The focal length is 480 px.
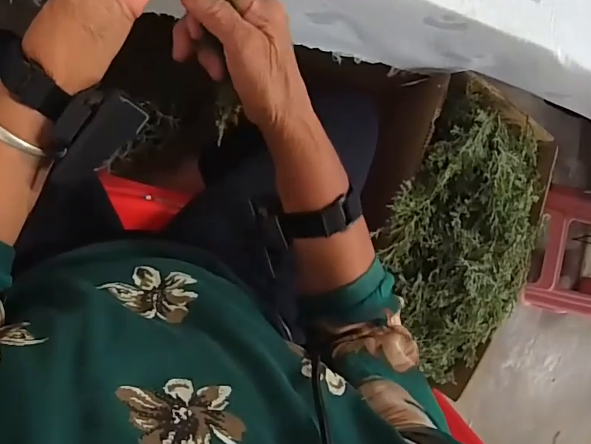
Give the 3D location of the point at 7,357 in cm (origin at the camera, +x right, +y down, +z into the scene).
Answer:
(-15.3, 8.2, 22.8)

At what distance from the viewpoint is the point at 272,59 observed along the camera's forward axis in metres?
0.289

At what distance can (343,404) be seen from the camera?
11.79 inches

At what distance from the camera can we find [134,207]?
60.1 centimetres

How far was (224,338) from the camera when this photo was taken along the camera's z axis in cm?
30.9

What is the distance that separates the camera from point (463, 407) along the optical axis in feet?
5.338

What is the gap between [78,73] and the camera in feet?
0.884

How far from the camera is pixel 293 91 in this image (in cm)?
30.7

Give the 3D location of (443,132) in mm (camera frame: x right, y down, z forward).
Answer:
(238, -126, 726)

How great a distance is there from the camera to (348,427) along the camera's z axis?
27.6 cm

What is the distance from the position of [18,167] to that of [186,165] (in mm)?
492

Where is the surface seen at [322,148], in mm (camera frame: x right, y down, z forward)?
(19, -50, 334)

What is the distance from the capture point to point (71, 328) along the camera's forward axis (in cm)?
25.5
